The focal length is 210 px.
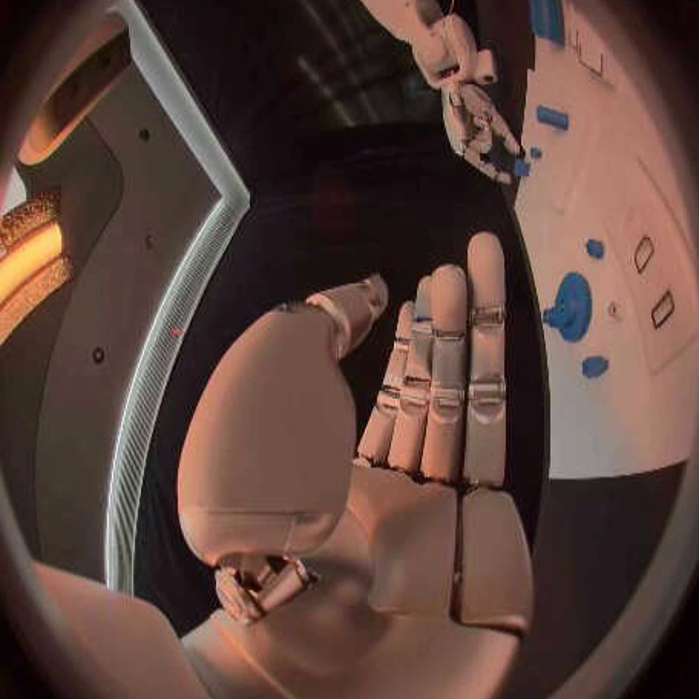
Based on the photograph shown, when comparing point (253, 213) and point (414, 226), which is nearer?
point (414, 226)

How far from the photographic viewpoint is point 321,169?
128.2 cm

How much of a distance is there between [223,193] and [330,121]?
0.99 metres

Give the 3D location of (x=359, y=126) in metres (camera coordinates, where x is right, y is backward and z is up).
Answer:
(0.068, -1.047, 1.168)

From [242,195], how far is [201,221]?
471 mm

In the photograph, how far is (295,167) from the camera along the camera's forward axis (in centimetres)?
134.5

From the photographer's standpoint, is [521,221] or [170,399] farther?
[170,399]

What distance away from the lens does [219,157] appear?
1262 millimetres

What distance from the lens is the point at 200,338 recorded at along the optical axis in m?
1.06

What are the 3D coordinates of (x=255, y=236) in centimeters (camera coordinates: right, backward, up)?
(-65.1, -125.6, 62.3)

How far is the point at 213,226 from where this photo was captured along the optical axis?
50.63 inches

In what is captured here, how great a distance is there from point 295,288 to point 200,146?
146.7 cm

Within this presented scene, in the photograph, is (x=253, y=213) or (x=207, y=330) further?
(x=253, y=213)

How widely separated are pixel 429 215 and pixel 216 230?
1.51 meters

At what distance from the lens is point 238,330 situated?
961mm

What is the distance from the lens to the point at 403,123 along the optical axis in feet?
3.15

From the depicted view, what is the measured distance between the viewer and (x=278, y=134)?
117.5 cm

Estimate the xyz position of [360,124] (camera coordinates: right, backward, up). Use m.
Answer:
(0.077, -1.037, 1.170)

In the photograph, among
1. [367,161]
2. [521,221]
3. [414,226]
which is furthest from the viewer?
[367,161]

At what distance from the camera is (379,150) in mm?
1079

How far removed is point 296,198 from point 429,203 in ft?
2.94

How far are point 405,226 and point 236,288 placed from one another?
973mm

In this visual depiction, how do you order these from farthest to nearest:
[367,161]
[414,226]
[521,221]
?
[367,161]
[414,226]
[521,221]
